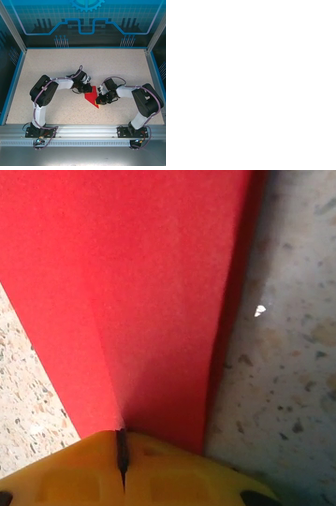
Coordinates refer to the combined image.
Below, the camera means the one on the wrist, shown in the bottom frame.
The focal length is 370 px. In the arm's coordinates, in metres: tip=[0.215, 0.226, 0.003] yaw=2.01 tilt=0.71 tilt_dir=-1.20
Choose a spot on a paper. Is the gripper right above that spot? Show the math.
Paper: at (120, 228)
Going straight down, the gripper lands at: (130, 449)
Error right in the picture ≈ 0.000 m
Error up in the picture ≈ 0.056 m
Picture right, in the arm's axes = (cos(yaw), sin(yaw)) = (cos(2.01), sin(2.01)) = (-0.425, 0.905)
Picture up, in the arm's axes = (-sin(yaw), cos(yaw)) = (-0.905, -0.425)
Move = error right · picture right + error up · picture up = 0.000 · (-0.425, 0.905) + 0.056 · (-0.905, -0.425) = (-0.051, -0.024) m
New position = tip + move = (0.215, 0.226) + (-0.051, -0.024) = (0.164, 0.202) m
Length of the move = √((-0.051)² + (-0.024)²) = 0.056 m
Lined up (within 0.02 m)? 0.056 ≥ 0.02, so no
